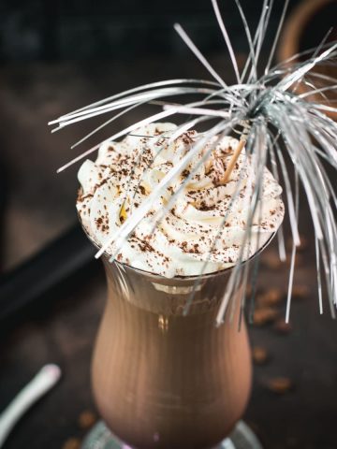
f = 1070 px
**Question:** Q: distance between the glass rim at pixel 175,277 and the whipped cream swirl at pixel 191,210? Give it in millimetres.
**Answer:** 29

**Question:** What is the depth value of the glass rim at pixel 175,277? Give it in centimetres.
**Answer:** 40.6

